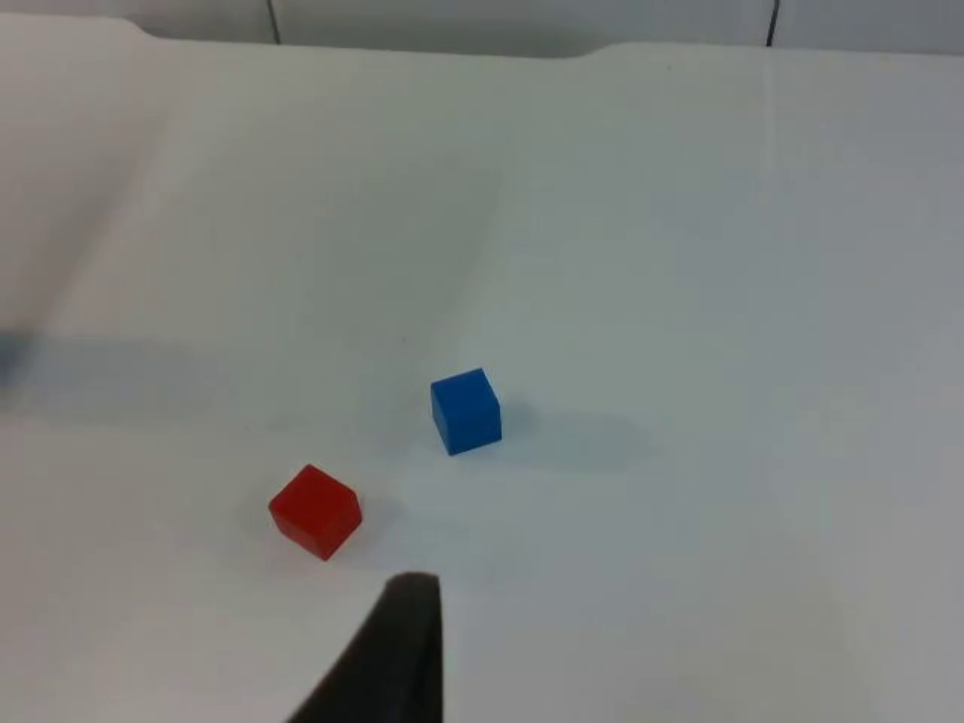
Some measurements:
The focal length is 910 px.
Prompt: Is the width of the red block located at column 317, row 511 larger than 8 cm? Reply YES or NO.
Response: NO

Prompt: Which way, left or right, should the small blue block located at column 467, row 414 be dragged across the image to reach the red block located at column 317, row 511?
Response: left

Prompt: Is the small blue block located at column 467, row 414 under 2.5 cm across? Reply YES or NO.
Response: NO

